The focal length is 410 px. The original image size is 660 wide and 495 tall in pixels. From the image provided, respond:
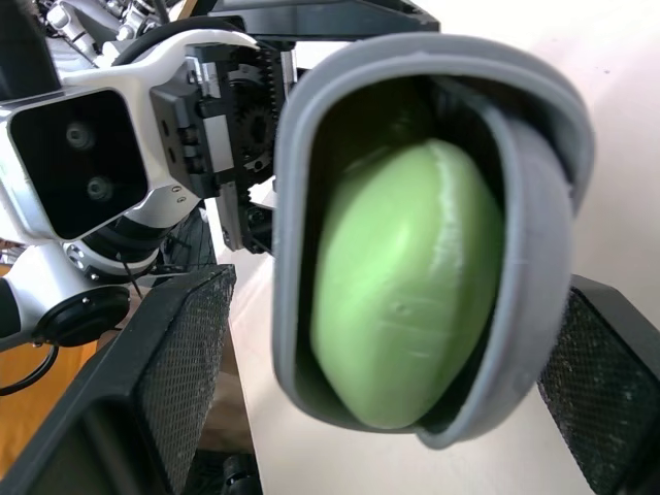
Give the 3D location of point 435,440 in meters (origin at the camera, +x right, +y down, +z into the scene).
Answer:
(0.016, 0.030, 0.061)

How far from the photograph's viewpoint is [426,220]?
0.053 metres

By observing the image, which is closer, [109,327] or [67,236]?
[67,236]

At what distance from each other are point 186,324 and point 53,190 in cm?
8.1

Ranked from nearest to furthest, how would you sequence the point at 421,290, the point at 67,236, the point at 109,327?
the point at 421,290
the point at 67,236
the point at 109,327

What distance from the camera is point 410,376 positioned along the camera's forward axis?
58mm

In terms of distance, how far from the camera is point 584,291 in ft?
0.232

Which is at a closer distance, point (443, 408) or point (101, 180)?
point (443, 408)

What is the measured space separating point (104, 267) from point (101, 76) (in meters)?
0.178

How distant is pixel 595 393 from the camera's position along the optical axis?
0.222 ft

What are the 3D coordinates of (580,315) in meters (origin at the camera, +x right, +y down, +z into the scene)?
(0.044, 0.012, 0.070)

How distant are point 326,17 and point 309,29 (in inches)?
0.42

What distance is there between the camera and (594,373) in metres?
0.068

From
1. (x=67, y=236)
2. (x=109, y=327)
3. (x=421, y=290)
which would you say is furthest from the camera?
(x=109, y=327)

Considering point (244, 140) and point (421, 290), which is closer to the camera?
point (421, 290)

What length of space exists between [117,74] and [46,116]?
0.111ft

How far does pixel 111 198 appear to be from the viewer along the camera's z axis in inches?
5.31

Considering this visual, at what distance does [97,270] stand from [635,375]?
303mm

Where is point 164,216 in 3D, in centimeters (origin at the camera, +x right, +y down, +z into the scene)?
(-11.0, -2.0, 26.2)

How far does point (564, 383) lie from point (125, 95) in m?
0.154

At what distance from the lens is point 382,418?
62mm

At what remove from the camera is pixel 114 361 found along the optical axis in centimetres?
5.9

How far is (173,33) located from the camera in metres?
0.158
